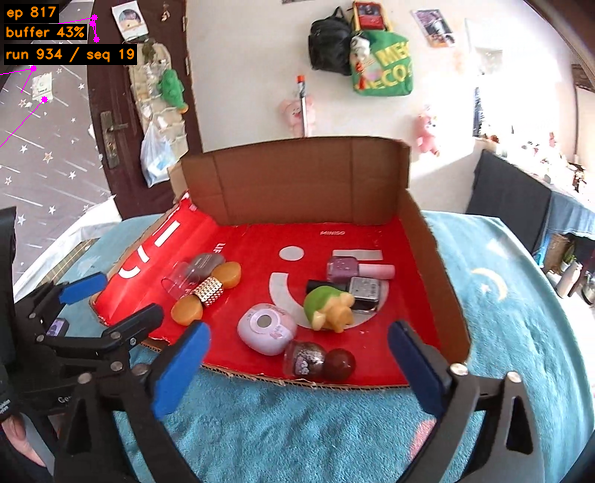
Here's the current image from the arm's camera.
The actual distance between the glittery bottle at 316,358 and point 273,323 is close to 5.0 cm.
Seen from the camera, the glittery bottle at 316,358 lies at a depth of 16.3 cm.
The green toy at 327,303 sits 19.2 cm from the camera.
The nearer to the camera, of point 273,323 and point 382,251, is point 273,323.
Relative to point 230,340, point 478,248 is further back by 7.7 cm.
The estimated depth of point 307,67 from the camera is 92.4 cm.
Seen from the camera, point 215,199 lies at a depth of 36.5 cm.
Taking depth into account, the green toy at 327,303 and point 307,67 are 131.2 cm apart.
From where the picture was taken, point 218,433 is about 13.5 cm away.
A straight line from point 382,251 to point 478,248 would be 17.5 cm long.
